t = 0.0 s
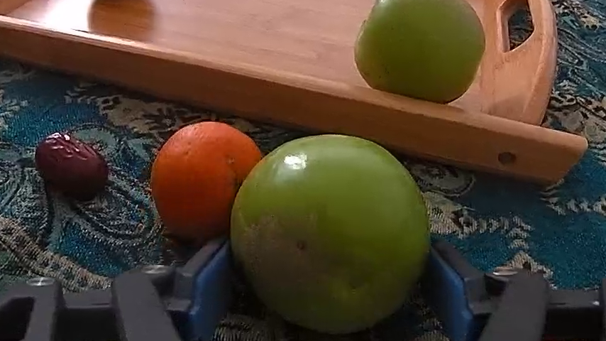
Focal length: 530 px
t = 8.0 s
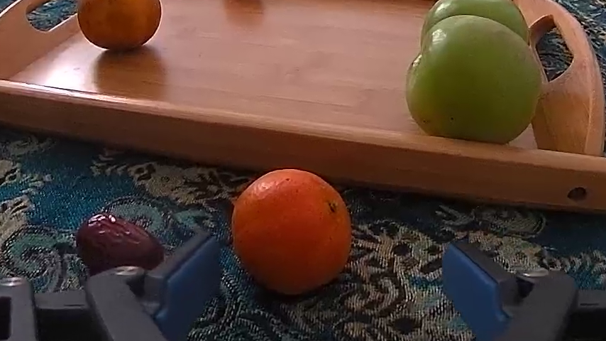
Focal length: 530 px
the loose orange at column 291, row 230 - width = 3.8 cm
